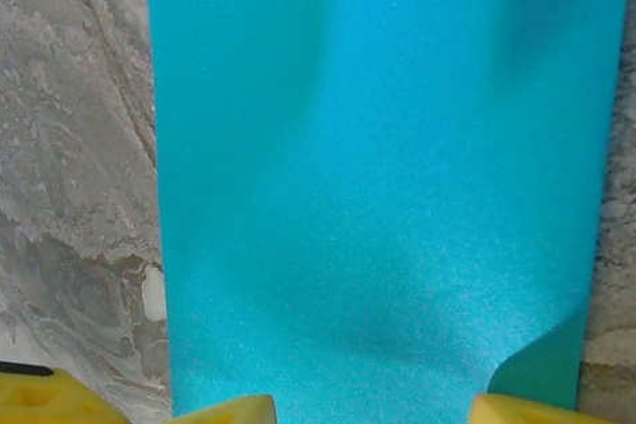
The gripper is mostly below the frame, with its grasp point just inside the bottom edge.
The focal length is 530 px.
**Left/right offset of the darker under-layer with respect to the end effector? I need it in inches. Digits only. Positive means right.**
1.0

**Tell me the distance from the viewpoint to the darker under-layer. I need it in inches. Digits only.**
3.2

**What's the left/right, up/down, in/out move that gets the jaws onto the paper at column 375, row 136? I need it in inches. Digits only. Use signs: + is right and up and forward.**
[0.0, 1.8, 0.7]

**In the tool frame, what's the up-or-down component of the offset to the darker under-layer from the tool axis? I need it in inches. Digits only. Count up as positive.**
0.7

